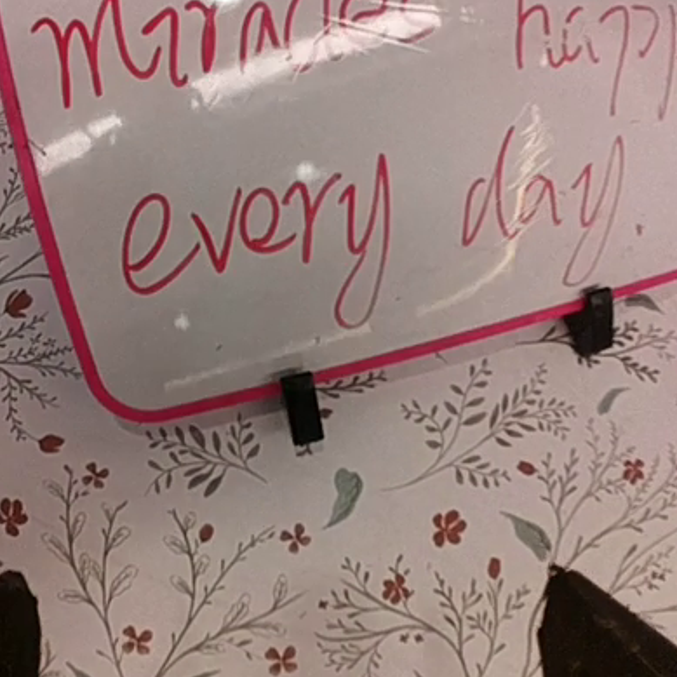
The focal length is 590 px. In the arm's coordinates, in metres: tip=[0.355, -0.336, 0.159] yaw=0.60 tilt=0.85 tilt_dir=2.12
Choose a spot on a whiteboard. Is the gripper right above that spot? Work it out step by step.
Whiteboard: pixel (333, 136)
Where the gripper would land: (270, 575)
Offset right in the image ~ 0.020 m
Offset up in the image ~ 0.153 m
Image right, in the arm's axes = (cos(yaw), sin(yaw)) = (cos(0.60), sin(0.60)) = (0.825, 0.565)
Image up, in the arm's axes = (-sin(yaw), cos(yaw)) = (-0.565, 0.825)
Move = offset right * image right + offset up * image up = 0.020 * (0.825, 0.565) + 0.153 * (-0.565, 0.825) = (-0.070, 0.138) m
Target = tip + move = (0.355, -0.336) + (-0.070, 0.138) = (0.285, -0.198) m
Length of the move = sqrt((-0.070)**2 + 0.138**2) = 0.155 m
Lined up (within 0.02 m)? 0.155 >= 0.02, so no
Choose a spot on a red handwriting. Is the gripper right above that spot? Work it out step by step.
Red handwriting: pixel (267, 223)
Where the gripper would land: (270, 575)
Offset right in the image ~ -0.004 m
Offset up in the image ~ 0.127 m
Image right, in the arm's axes = (cos(yaw), sin(yaw)) = (cos(0.60), sin(0.60)) = (0.825, 0.565)
Image up, in the arm's axes = (-sin(yaw), cos(yaw)) = (-0.565, 0.825)
Move = offset right * image right + offset up * image up = -0.004 * (0.825, 0.565) + 0.127 * (-0.565, 0.825) = (-0.075, 0.103) m
Target = tip + move = (0.355, -0.336) + (-0.075, 0.103) = (0.280, -0.233) m
Length of the move = sqrt((-0.075)**2 + 0.103**2) = 0.127 m
Lined up (within 0.02 m)? 0.127 >= 0.02, so no
